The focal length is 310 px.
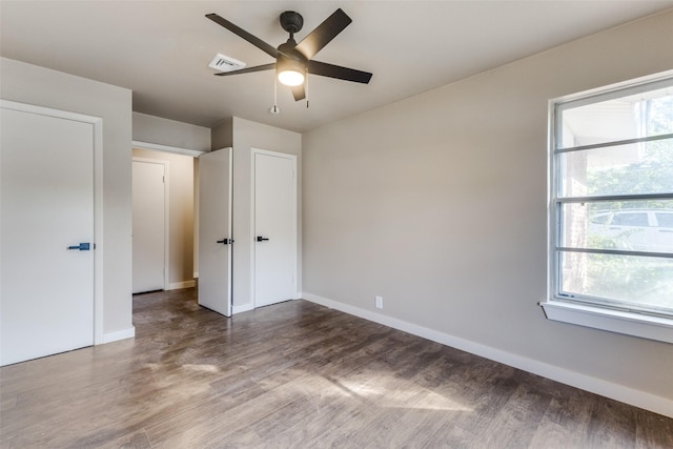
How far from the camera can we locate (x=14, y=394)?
2135 millimetres

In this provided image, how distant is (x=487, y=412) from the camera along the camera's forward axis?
6.56 feet

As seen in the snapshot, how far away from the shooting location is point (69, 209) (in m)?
2.83

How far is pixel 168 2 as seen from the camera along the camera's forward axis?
1.87 meters

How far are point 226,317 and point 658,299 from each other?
403 cm

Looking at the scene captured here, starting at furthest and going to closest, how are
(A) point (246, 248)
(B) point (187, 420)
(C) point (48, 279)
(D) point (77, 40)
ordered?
(A) point (246, 248)
(C) point (48, 279)
(D) point (77, 40)
(B) point (187, 420)

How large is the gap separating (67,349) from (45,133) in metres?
1.97

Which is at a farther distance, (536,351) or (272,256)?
(272,256)

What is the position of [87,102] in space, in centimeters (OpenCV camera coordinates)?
(-237, -116, 292)

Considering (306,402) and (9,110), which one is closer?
(306,402)

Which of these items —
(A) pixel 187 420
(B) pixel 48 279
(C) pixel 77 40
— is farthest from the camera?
(B) pixel 48 279

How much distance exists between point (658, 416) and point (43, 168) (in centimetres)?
500

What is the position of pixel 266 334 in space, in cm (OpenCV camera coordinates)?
(-75, 118, 329)

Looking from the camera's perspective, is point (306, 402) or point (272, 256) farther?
point (272, 256)

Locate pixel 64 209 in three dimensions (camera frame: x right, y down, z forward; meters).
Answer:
(-2.49, -0.13, 2.80)

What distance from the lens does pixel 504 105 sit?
2631 mm

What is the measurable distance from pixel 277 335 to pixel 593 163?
3190 mm

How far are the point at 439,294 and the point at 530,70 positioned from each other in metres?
2.11

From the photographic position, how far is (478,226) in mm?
2797

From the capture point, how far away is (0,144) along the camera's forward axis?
2518 mm

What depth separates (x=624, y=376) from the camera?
210 centimetres

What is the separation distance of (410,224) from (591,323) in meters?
1.68

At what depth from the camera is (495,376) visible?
2.43 metres
